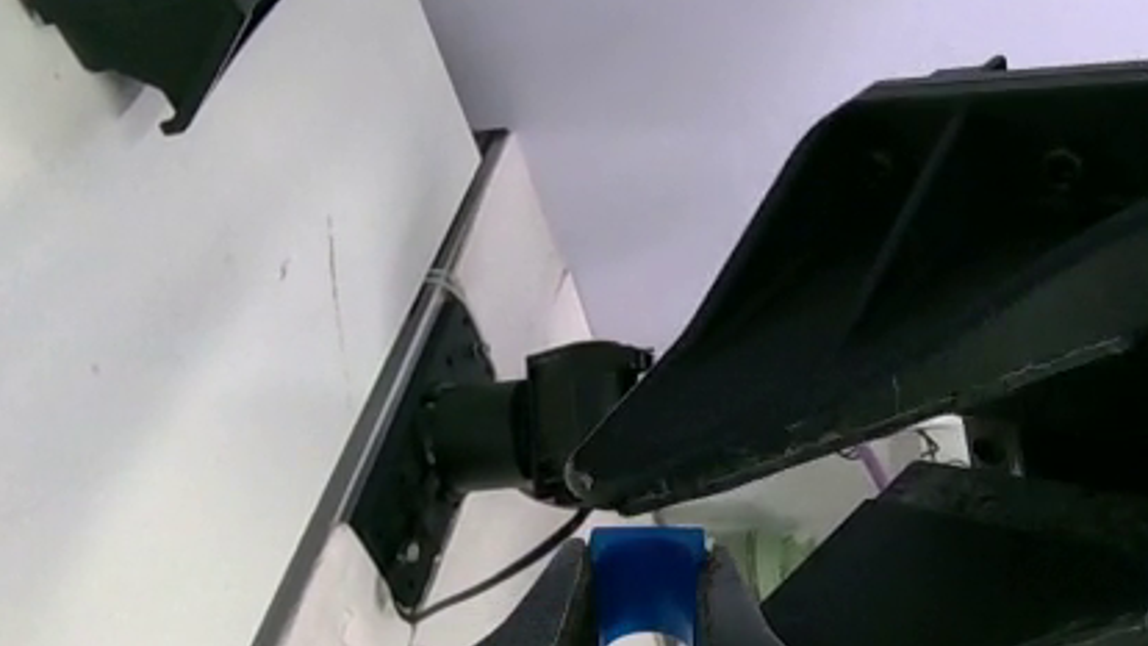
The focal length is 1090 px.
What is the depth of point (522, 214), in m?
0.821
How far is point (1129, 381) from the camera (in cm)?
17.2
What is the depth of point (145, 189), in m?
0.431
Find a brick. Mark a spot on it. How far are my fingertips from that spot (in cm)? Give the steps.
Where the fingertips would meet: pixel (649, 560), depth ≈ 14.9 cm
Brick: pixel (644, 586), depth ≈ 14.2 cm
Forward = object depth − fingertip depth = 14.2 − 14.9 = -0.7 cm
Right of the fingertips ≈ 0.0 cm
Down from the fingertips ≈ 0.3 cm
Distance = √(forward² + right² + down²) = √((-0.7)² + 0.0² + 0.3²) = 0.8 cm
